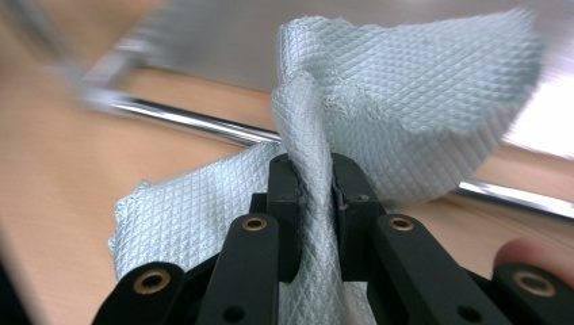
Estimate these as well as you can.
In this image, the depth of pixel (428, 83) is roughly 5 inches.
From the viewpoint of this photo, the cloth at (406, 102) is 5 inches away.
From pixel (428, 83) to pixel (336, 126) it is 2 inches.
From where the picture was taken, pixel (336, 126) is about 5 inches away.
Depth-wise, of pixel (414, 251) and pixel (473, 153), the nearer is pixel (414, 251).
